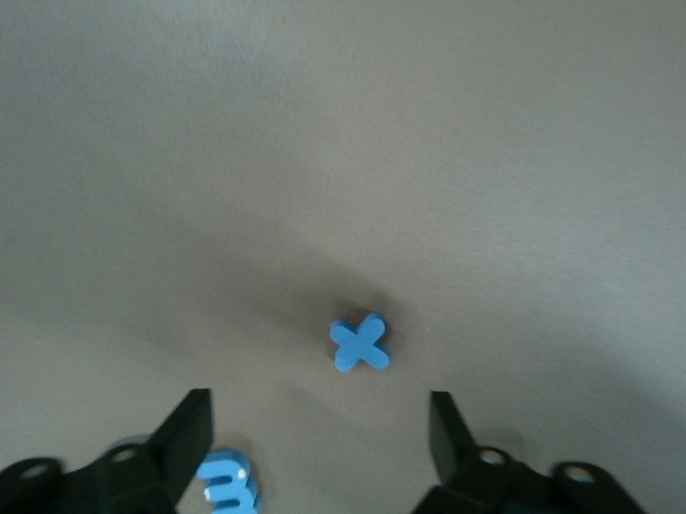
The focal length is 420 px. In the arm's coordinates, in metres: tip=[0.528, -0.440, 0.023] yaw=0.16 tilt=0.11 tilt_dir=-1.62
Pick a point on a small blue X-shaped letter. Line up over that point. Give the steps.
Small blue X-shaped letter: pixel (360, 343)
Going straight down, the gripper lands at: (325, 382)
Gap right in the picture: about 0.017 m
Gap up in the picture: about 0.023 m
Picture right, in the arm's axes = (cos(yaw), sin(yaw)) = (cos(0.16), sin(0.16)) = (0.987, 0.159)
Picture up, in the arm's axes = (-sin(yaw), cos(yaw)) = (-0.159, 0.987)
Move = gap right * picture right + gap up * picture up = 0.017 * (0.987, 0.159) + 0.023 * (-0.159, 0.987) = (0.013, 0.025) m
Target = tip + move = (0.528, -0.440) + (0.013, 0.025) = (0.541, -0.415) m
Length of the move = sqrt(0.013^2 + 0.025^2) = 0.028 m
Lined up before the move (within 0.02 m)? 0.028 >= 0.02, so no
